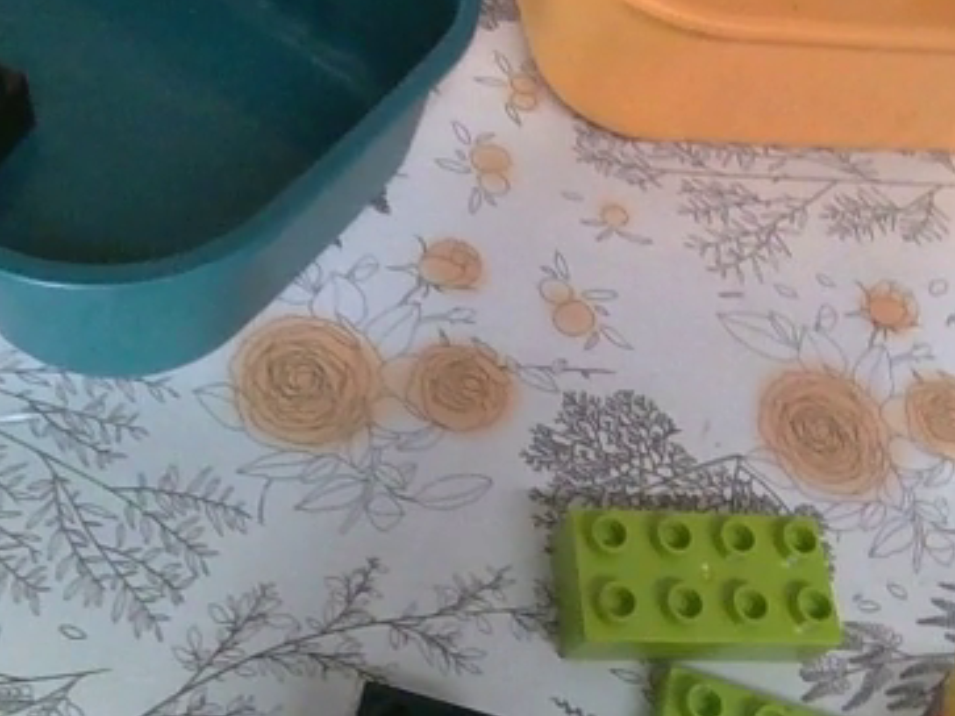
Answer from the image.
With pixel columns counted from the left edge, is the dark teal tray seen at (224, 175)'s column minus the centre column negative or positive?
negative

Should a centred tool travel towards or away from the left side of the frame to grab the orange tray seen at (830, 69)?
away from

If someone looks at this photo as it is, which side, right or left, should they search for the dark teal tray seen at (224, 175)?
left

